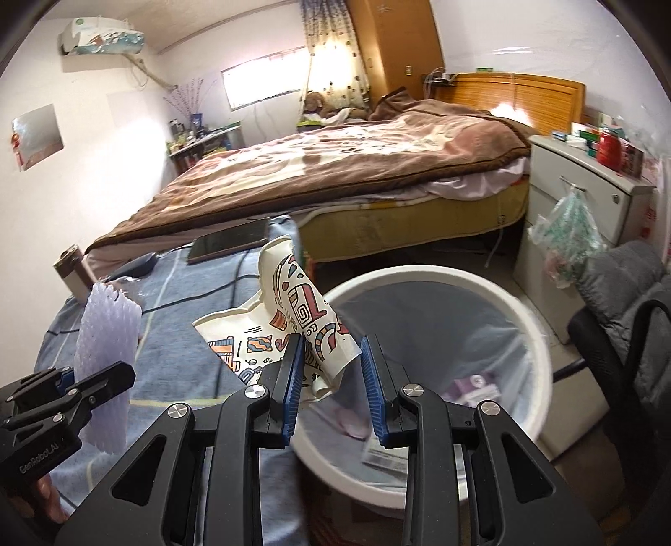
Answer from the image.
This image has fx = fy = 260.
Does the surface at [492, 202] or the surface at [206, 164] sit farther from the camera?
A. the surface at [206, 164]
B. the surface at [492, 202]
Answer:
A
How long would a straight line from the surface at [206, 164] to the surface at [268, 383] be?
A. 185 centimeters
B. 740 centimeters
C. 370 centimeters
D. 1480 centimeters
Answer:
A
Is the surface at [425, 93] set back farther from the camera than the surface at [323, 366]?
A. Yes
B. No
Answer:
A
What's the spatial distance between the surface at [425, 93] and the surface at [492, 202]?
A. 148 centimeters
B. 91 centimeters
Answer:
A
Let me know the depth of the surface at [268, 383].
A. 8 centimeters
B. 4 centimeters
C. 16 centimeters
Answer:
A
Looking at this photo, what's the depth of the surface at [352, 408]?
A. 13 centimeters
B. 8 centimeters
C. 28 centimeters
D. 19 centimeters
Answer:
C
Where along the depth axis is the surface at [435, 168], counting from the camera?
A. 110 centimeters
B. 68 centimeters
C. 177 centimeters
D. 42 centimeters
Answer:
B
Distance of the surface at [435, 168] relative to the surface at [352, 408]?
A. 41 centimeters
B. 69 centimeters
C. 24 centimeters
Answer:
B
